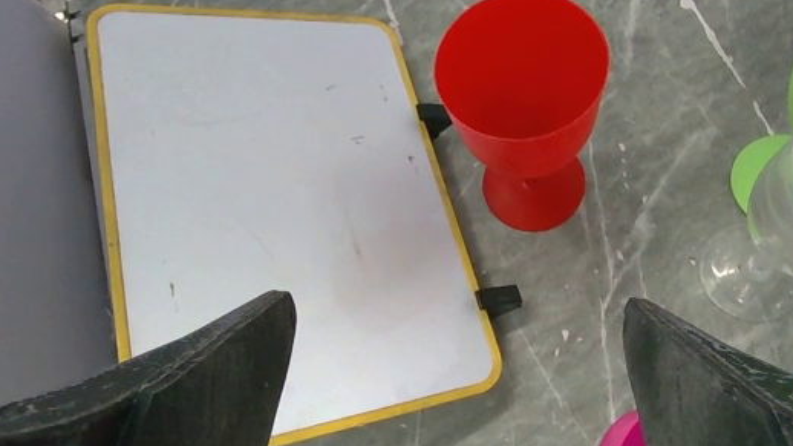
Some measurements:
Prompt: How far to go forward till I'm level with the whiteboard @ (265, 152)? [millimetres] Format: JSON
Response: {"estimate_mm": 205}

Prompt: left/right distance from the fingertips to the whiteboard
[millimetres] Format: JSON Positive means right.
Response: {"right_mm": -130}

